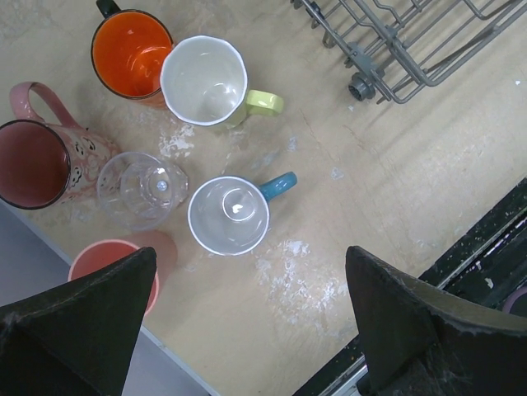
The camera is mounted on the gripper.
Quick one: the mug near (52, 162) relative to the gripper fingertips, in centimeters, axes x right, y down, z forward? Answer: (-24.8, -7.0, 22.9)
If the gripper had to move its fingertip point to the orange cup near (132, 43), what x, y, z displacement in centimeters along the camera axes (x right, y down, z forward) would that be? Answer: (-14.4, -20.2, 21.0)
